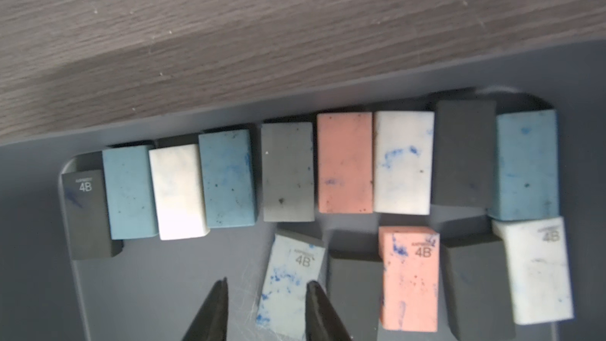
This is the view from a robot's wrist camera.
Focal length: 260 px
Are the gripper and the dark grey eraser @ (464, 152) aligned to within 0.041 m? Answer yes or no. No.
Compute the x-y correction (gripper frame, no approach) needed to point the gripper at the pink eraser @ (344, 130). 0.032 m to the right, 0.041 m up.
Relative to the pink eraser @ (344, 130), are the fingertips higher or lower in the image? Lower.
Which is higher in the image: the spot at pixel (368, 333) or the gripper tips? The gripper tips.
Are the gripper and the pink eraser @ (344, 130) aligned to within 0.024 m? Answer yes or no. No.
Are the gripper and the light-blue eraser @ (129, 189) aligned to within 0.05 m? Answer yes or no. No.
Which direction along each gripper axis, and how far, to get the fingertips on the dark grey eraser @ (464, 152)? 0.084 m to the right, 0.034 m up, 0.039 m forward.
